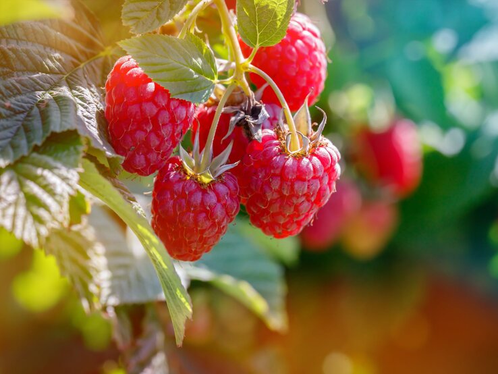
**Question:** 100 millimetres — is the green stem located at (x=283, y=103) closer than that to the camera? Yes or no?
**Answer:** no

**Question:** How far from the camera would you say the green leaf located at (x=146, y=237) is? Roughly is fine.
**Answer:** about 205 millimetres

**Question:** What's the distance between the green leaf located at (x=146, y=237) and the green stem located at (x=283, y=103)? Roughly is fine.
**Answer:** about 44 millimetres

**Question:** What's the camera depth reading for the cluster of raspberries located at (x=259, y=165)? Roughly is fine.
**Answer:** about 227 millimetres

**Question:** What distance separates the cluster of raspberries located at (x=259, y=165) from the raspberry located at (x=143, y=118)? Roughly is fine.
**Answer:** about 30 millimetres

**Question:** If I'm looking through this camera, how far away is the raspberry located at (x=143, y=118)? Roughly is fine.
**Answer:** about 212 millimetres

**Question:** Find the distance between the spot at pixel (x=279, y=204) and the camera. Roughly is fine.
**Answer:** about 229 millimetres

**Question:** How far away from the viewer does the spot at pixel (x=234, y=173) sit? Roughly is fine.
**Answer:** about 235 millimetres

